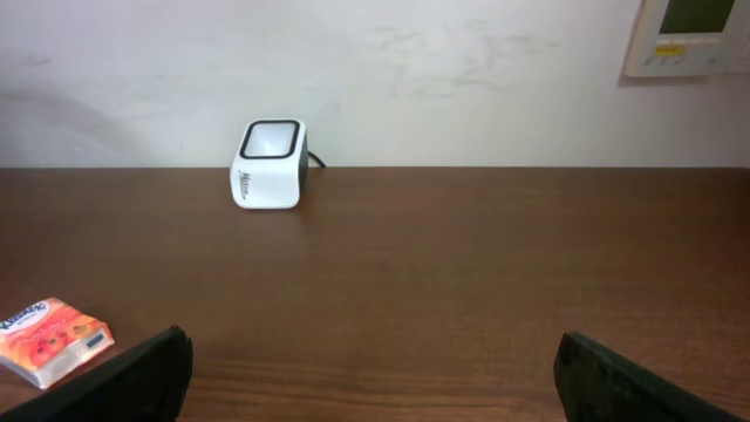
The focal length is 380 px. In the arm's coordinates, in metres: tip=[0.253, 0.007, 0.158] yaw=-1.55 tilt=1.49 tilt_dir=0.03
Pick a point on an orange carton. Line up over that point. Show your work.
Orange carton: at (53, 338)
Where the gripper would land: below the picture
Offset right in the picture ≈ -0.247 m
Offset up in the picture ≈ 0.133 m
Picture right, in the arm's axes = (cos(yaw), sin(yaw)) = (cos(-1.55), sin(-1.55)) = (0.021, -1.000)
Picture up, in the arm's axes = (-sin(yaw), cos(yaw)) = (1.000, 0.021)
Move = offset right · picture right + offset up · picture up = -0.247 · (0.021, -1.000) + 0.133 · (1.000, 0.021) = (0.128, 0.250) m
New position = tip + move = (0.253, 0.007) + (0.128, 0.250) = (0.381, 0.257) m
Length of the move = √(0.128² + 0.250²) = 0.281 m
Lined up before moving (within 0.02 m)? 0.281 ≥ 0.02, so no
